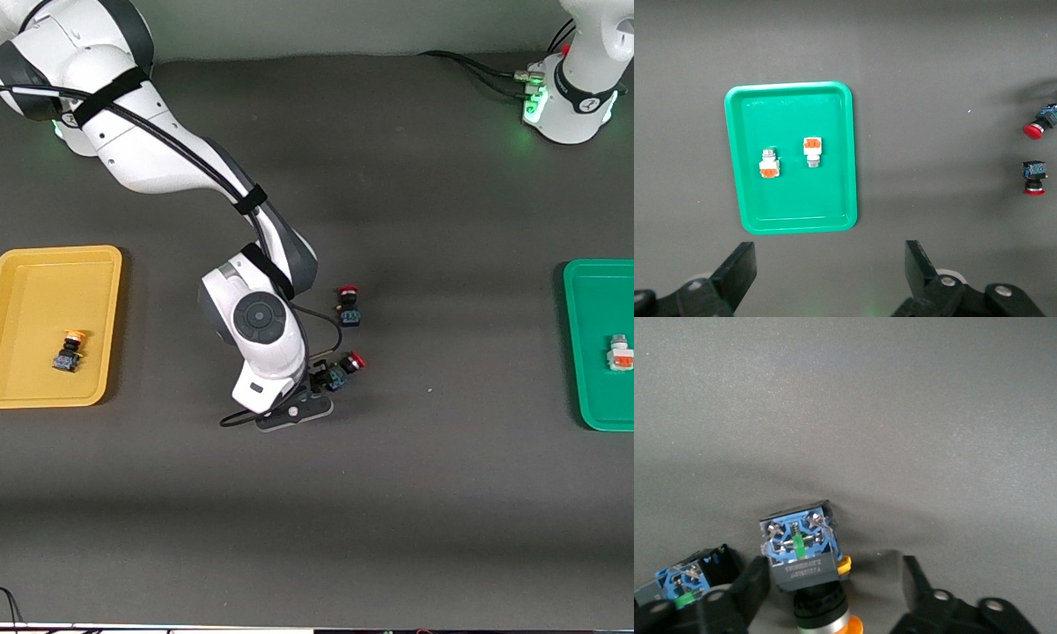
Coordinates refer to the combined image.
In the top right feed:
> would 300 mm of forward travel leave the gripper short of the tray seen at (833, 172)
Yes
